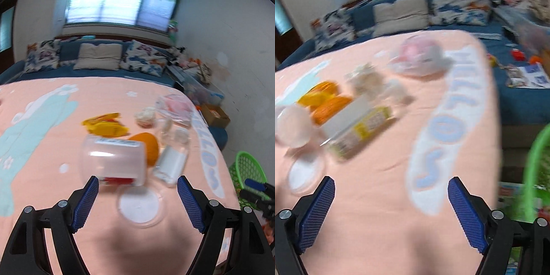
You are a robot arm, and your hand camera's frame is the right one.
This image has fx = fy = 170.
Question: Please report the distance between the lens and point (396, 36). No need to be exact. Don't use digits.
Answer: Fifty-three centimetres.

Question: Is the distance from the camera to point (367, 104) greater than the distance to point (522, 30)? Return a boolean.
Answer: False

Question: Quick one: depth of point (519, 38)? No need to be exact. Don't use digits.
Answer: Eighty-seven centimetres.

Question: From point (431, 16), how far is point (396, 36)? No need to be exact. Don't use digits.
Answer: One hundred twenty-four centimetres.

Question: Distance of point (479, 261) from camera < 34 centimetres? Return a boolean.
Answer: True

